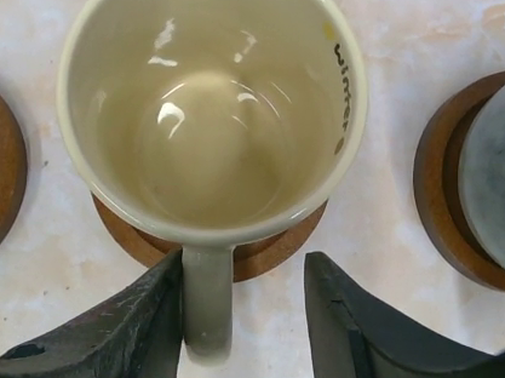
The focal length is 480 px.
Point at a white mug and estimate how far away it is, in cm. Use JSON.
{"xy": [212, 79], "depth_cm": 17.1}
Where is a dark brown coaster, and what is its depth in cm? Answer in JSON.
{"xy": [260, 256], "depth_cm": 21.0}
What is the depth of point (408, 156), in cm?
23.3
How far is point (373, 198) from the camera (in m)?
0.23
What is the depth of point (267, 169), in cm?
17.7
